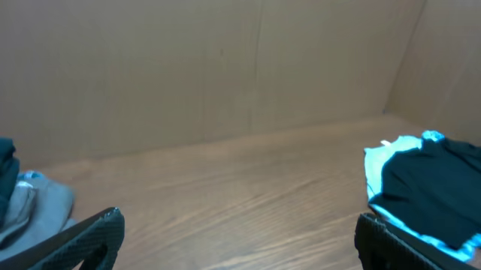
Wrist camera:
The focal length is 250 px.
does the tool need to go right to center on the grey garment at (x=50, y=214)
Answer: No
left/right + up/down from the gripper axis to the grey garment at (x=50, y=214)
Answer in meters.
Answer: Left 0.315 meters, down 0.222 meters
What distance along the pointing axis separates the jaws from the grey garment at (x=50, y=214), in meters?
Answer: About 0.230 meters
